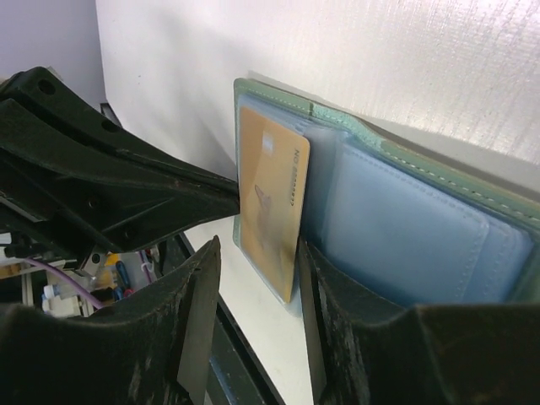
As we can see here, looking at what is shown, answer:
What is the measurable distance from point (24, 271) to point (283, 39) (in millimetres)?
2721

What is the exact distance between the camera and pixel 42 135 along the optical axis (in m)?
0.148

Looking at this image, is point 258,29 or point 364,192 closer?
point 364,192

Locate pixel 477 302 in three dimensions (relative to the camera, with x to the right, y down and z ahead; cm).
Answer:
(5.3, 2.5, 8.5)

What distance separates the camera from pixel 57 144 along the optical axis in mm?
151

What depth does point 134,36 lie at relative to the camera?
1.144 ft

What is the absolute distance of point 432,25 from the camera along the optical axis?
8.9 centimetres

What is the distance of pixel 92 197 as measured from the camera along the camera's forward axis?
179 mm

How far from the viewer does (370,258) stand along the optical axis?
4.48 inches

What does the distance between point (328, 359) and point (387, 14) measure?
0.324ft

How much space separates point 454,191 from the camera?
90 millimetres

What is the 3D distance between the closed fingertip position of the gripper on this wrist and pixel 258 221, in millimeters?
24

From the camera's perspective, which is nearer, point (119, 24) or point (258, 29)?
point (258, 29)

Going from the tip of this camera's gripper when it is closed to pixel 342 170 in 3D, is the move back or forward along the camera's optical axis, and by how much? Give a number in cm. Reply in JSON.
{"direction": "back", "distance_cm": 3.1}

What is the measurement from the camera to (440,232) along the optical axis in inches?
3.55

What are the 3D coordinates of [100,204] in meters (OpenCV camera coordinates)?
(-0.096, 0.000, 0.184)

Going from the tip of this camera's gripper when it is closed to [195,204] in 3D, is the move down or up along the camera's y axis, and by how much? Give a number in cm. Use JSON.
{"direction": "up", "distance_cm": 2.0}

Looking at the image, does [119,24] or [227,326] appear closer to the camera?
[227,326]

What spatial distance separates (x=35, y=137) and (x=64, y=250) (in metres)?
0.067

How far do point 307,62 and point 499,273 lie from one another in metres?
0.100

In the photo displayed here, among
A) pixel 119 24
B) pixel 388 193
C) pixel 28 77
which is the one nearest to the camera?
pixel 388 193

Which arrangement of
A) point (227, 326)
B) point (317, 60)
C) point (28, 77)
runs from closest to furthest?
point (317, 60) → point (28, 77) → point (227, 326)

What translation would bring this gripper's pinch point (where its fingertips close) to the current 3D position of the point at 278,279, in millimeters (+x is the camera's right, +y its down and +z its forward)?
(9, 18, 18)

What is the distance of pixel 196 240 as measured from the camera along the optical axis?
0.976ft

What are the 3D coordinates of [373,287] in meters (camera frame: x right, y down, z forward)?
(0.035, 0.029, 0.115)

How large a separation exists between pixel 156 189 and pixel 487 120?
147mm

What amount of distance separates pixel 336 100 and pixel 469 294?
0.256 ft
